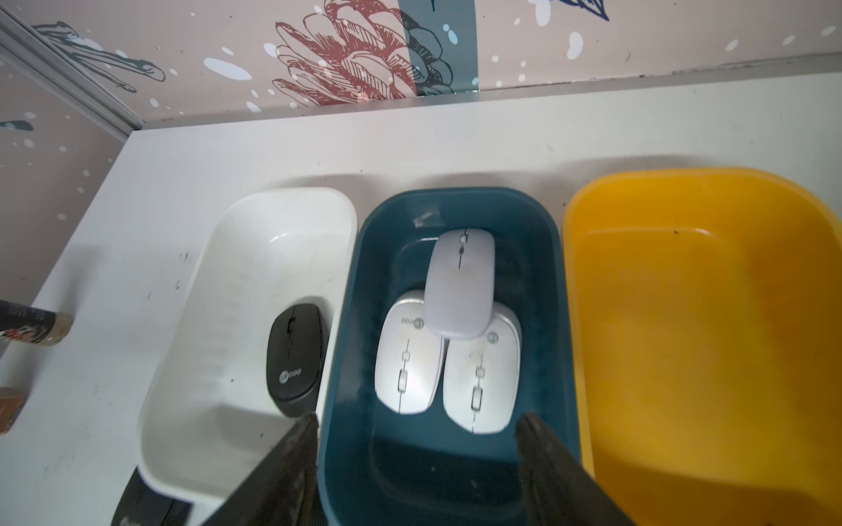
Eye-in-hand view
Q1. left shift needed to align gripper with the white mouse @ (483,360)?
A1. No.

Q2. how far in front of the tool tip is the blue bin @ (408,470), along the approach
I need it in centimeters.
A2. About 8.1 cm.

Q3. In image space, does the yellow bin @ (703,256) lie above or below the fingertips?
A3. Above.

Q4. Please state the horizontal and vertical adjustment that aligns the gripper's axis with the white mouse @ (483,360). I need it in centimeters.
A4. Right: 5.0 cm, down: 8.3 cm.

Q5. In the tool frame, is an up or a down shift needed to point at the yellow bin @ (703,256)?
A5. Down.

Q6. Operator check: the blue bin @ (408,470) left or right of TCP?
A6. Left.

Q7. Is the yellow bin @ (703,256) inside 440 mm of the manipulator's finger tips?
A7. Yes.

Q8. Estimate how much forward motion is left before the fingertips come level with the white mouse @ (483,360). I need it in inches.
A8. About 4.5 in.

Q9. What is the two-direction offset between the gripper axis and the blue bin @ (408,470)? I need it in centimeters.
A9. Left: 1.0 cm, down: 16.3 cm.

